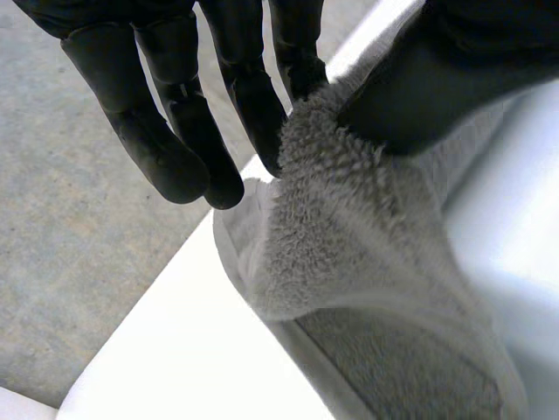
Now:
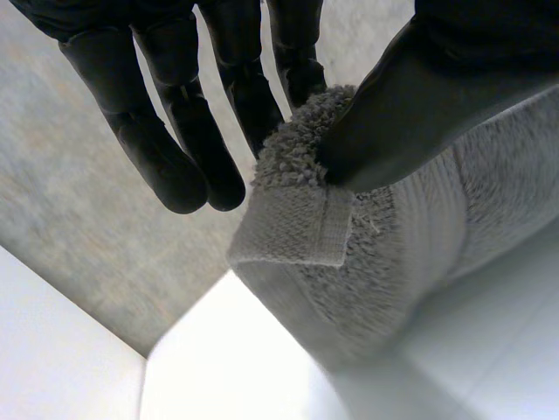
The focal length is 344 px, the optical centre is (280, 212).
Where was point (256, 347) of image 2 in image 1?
[163, 390]
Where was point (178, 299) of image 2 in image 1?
[92, 329]
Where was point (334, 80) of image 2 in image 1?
hidden
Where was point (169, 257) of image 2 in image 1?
[70, 282]
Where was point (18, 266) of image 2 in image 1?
out of view
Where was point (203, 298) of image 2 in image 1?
[122, 323]
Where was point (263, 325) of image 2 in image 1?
[173, 357]
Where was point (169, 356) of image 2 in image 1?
[78, 405]
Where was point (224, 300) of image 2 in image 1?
[141, 324]
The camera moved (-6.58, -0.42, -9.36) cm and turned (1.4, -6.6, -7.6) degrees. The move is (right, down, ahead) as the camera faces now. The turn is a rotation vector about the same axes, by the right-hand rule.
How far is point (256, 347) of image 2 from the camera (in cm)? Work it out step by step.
In image 1: (163, 390)
Lens distortion: small
Without the rotation = (163, 390) rotated by (-1.4, 6.6, 7.6) degrees = (182, 380)
Shift in x = 182 - 256 = -74 px
Pixels from centre = 182 - 280 = -98 px
Depth = (focal length × move right - pixels from centre × move ahead) / shift = (344 × (-6.58) - (-98) × (-9.36)) / (-74) = (-2263.52 - 917.28) / (-74) = -3180.8 / (-74) = 43.0 cm
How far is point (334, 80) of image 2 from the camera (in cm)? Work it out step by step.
In image 1: hidden, so can't triangulate
Estimated depth ≈ 74.1 cm
